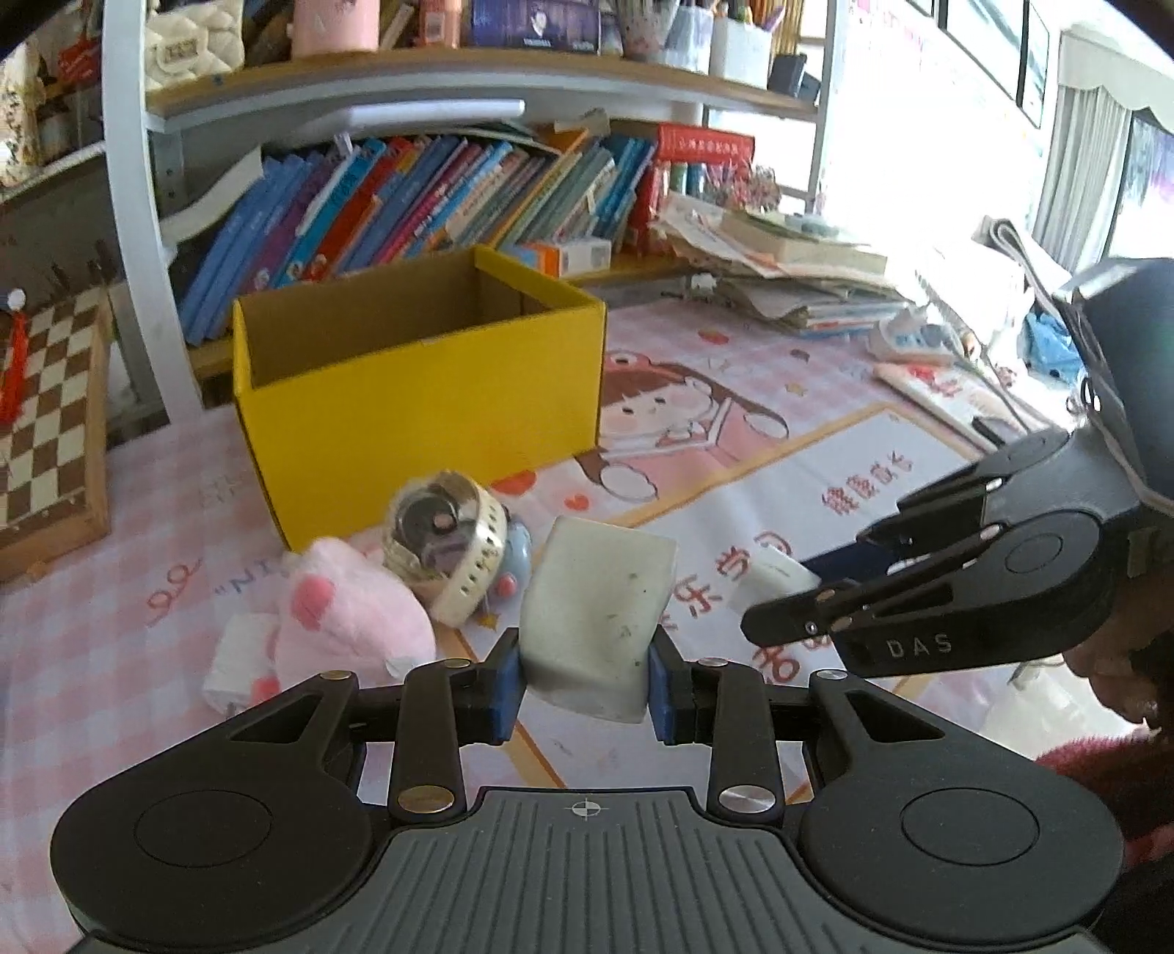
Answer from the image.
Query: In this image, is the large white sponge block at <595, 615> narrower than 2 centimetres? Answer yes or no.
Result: No.
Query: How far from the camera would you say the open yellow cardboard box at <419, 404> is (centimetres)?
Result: Roughly 31.0 centimetres.
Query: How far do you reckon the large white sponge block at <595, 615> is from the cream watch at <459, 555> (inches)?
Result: Roughly 5.5 inches.
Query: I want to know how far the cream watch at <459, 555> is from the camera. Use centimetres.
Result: Roughly 26.2 centimetres.
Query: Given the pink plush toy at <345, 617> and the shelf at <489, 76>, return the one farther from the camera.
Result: The shelf.
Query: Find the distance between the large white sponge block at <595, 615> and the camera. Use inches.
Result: Roughly 5.5 inches.
